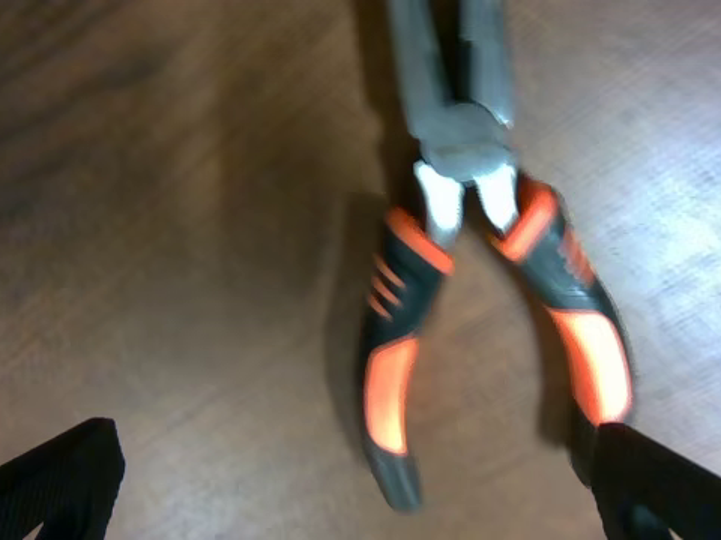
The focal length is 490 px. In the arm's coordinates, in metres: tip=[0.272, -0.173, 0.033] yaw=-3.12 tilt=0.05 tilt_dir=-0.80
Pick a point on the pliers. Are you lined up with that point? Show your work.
Pliers: at (460, 128)
Spot straight below the gripper: (359, 350)
Offset right in the picture ≈ 0.021 m
Offset up in the picture ≈ 0.057 m
Picture right, in the arm's axes = (cos(yaw), sin(yaw)) = (cos(-3.12), sin(-3.12)) = (-1.000, -0.022)
Picture up, in the arm's axes = (-sin(yaw), cos(yaw)) = (0.022, -1.000)
Move = offset right × picture right + offset up × picture up = 0.021 × (-1.000, -0.022) + 0.057 × (0.022, -1.000) = (-0.020, -0.057) m
Goal = tip + move = (0.272, -0.173) + (-0.020, -0.057) = (0.252, -0.230) m
Distance to move = √((-0.020)² + (-0.057)²) = 0.060 m
Lined up (within 0.02 m)? 0.060 ≥ 0.02, so no
